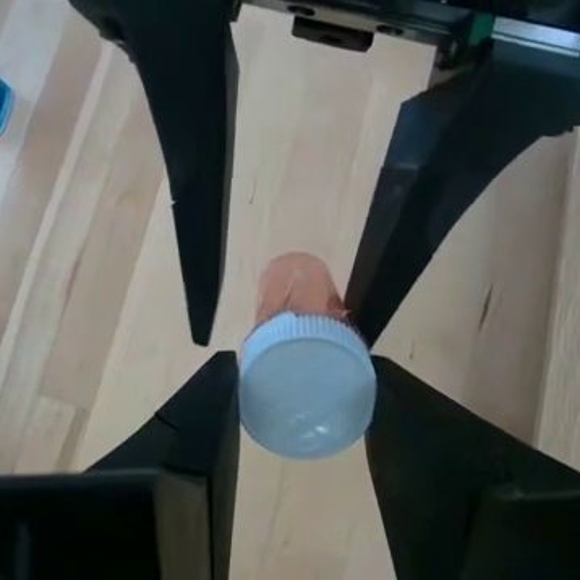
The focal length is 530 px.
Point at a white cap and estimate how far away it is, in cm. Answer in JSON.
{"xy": [307, 366], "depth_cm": 9.6}
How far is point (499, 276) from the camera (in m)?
0.317
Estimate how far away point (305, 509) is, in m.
0.312
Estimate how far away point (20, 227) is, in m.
0.423
